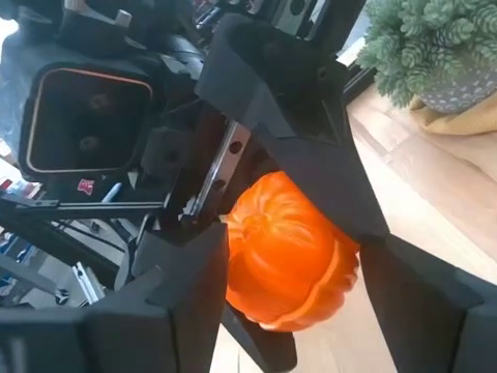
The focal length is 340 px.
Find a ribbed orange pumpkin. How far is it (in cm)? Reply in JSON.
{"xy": [293, 263], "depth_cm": 10.2}
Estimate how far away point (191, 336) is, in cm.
6.4
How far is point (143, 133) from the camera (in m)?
0.15
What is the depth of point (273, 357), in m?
0.14
